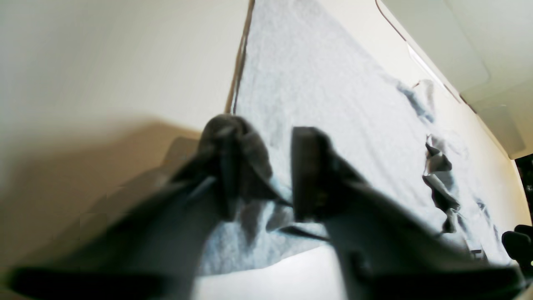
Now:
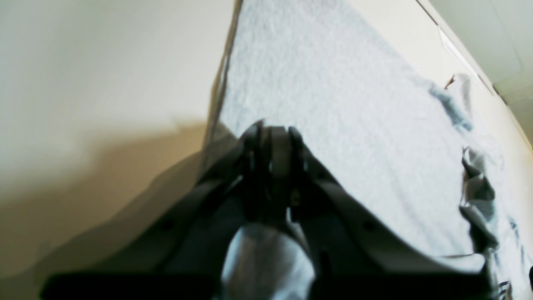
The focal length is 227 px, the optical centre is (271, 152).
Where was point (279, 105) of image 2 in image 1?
[280, 74]
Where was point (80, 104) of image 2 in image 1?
[157, 50]
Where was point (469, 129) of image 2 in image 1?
[431, 121]
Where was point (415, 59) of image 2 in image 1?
[386, 62]
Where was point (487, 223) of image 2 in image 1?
[448, 191]
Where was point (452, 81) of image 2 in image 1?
[418, 84]
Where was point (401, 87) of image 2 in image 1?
[373, 80]
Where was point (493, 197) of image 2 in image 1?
[450, 168]
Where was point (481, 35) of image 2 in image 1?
[443, 51]
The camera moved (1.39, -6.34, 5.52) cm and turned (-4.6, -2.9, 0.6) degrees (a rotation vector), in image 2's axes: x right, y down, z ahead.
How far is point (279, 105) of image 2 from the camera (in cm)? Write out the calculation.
Match in image 1: (280, 74)
Lens distortion: small
Corrected for the turn = (280, 74) rotated by (4.6, 2.9, -0.6) degrees = (291, 53)
Disparity in y = 53 - 105 = -52 px
Pixels from centre = 53 - 152 = -99 px
Depth = (focal length * move down - pixels from centre * move ahead) / disparity = (227 * (-6.34) - (-99) * 5.52) / (-52) = (-1439.18 - (-546.48)) / (-52) = -892.7 / (-52) = 17.2 cm
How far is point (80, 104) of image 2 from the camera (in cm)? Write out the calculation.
Match in image 1: (157, 50)
Lens distortion: small
Corrected for the turn = (157, 50) rotated by (4.6, 2.9, -0.6) degrees = (166, 31)
Disparity in x = 166 - 80 = 86 px
Pixels from centre = 166 - 271 = -105 px
Depth = (focal length * move right - pixels from centre * move ahead) / disparity = (227 * 1.39 - (-105) * 5.52) / 86 = (315.53 - (-579.6)) / 86 = 895.13 / 86 = 10.4 cm
